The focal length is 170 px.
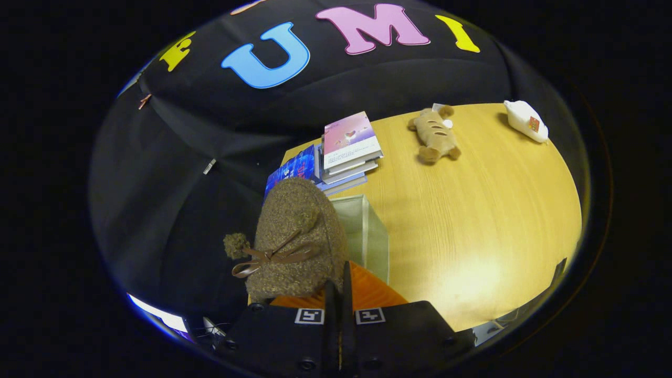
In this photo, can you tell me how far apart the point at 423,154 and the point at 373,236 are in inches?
11.54

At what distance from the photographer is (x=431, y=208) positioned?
35.1 centimetres

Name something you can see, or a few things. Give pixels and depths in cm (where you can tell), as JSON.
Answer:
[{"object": "wooden table", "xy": [472, 220], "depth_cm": 28.7}, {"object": "blue packet", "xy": [294, 168], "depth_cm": 55.7}, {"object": "clear storage box", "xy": [367, 231]}, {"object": "brown fuzzy shoe", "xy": [294, 236], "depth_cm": 12.4}, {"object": "tan plush toy", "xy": [436, 136], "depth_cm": 37.8}]

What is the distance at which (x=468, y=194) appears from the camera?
323 mm

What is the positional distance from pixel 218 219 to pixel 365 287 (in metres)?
0.875

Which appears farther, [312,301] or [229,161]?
[229,161]

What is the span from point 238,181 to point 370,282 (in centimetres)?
95.9

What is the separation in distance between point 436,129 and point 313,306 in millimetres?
498

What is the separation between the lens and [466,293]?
0.206 m

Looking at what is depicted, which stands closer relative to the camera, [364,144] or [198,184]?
[364,144]

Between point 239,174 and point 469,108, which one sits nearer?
point 469,108

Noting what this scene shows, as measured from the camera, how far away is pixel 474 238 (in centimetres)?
26.5

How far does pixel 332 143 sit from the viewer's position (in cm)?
48.5

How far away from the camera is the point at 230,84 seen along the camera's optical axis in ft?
1.472

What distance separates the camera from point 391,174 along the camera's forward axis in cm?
45.7

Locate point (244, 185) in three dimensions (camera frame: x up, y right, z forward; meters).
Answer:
(0.069, -0.541, 0.869)

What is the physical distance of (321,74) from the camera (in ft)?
1.575

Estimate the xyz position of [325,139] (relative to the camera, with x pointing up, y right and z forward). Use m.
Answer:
(0.202, -0.048, 0.511)
